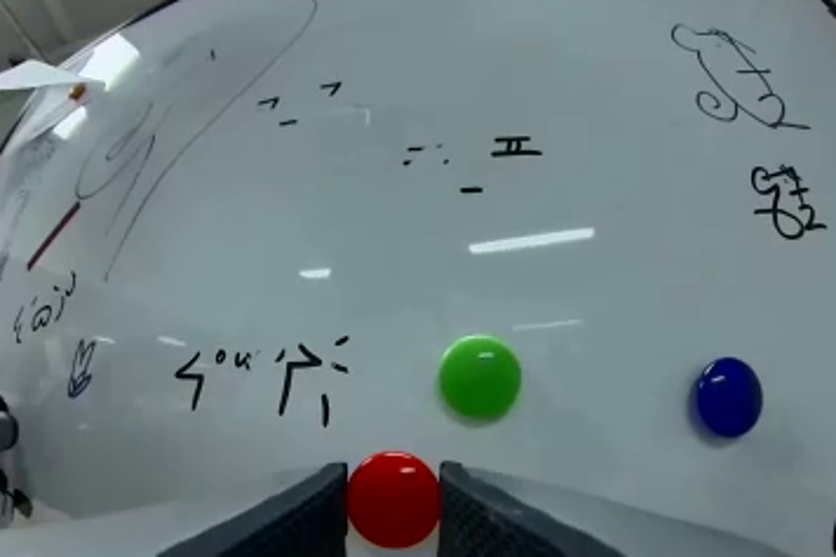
1. 3 in wide hole, the green magnet at (482, 377) pass or not
(Y/N)
Y
2. Find the distance between the red magnet at (393, 499) and the camera. Round it.
The distance from the camera to the red magnet at (393, 499) is 4 in.
3. Depth to the green magnet at (482, 377), please. Round it.
The distance between the lens and the green magnet at (482, 377) is 5 in.
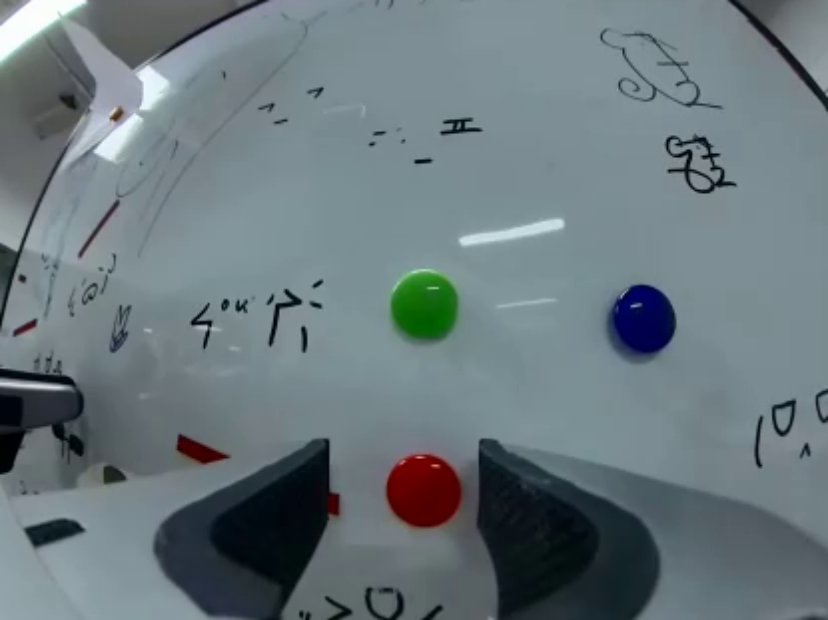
4. Find the distance between the red magnet at (423, 487) and the camera. Round it.
The distance from the camera to the red magnet at (423, 487) is 4 in.
5. Depth to the green magnet at (423, 306), please. Round it.
The distance between the lens and the green magnet at (423, 306) is 5 in.
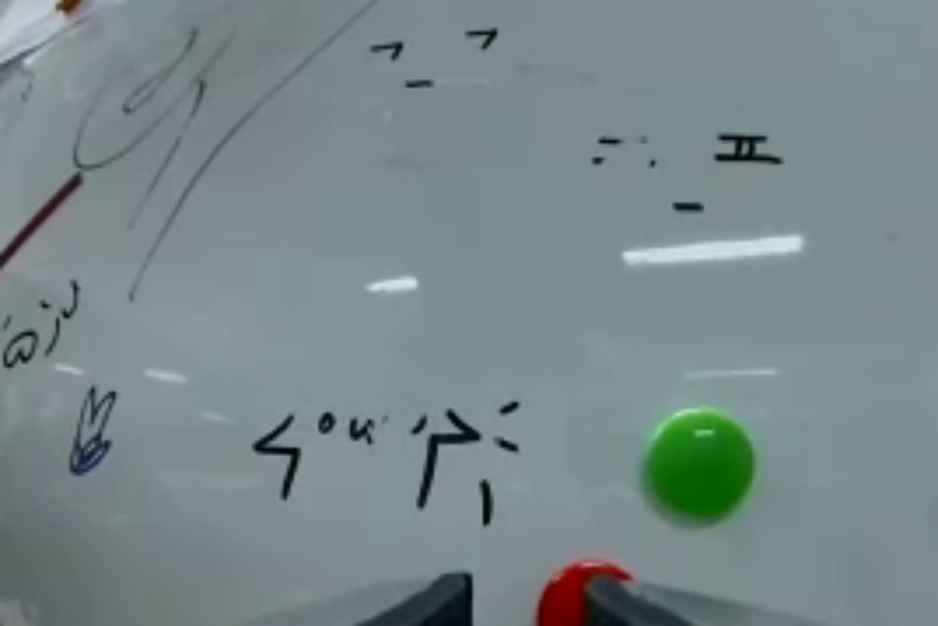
6. Find the distance between the round green magnet at (698, 466) and the camera. Round it.
The distance from the camera to the round green magnet at (698, 466) is 5 in.
7. Depth to the small button magnet at (568, 606), please. Round it.
The distance between the lens and the small button magnet at (568, 606) is 5 in.
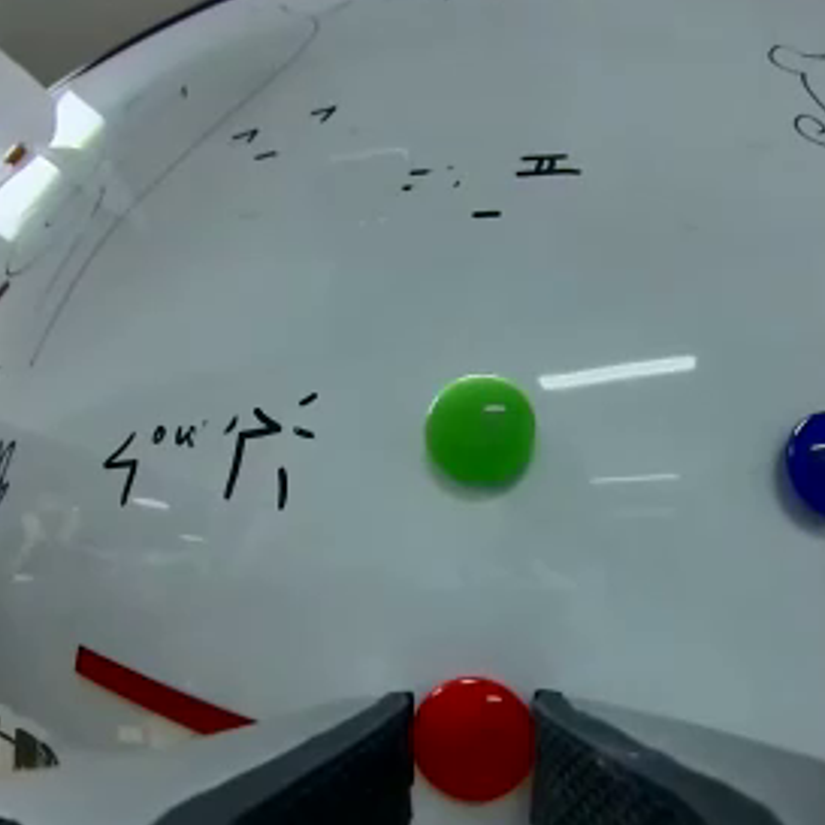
8. Find the distance between the red magnet at (475, 735) and the camera. Round it.
The distance from the camera to the red magnet at (475, 735) is 4 in.
9. Depth to the green magnet at (485, 433), please. Round it.
The distance between the lens and the green magnet at (485, 433) is 5 in.
